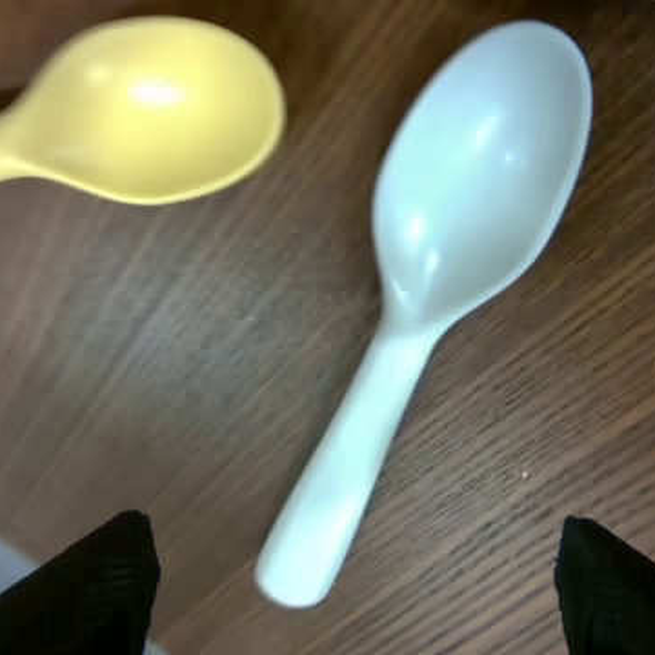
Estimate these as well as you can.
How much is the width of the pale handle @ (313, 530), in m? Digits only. 0.017
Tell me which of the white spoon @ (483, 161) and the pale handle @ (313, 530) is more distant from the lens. pale handle
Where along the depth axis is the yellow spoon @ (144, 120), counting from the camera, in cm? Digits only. 11.1
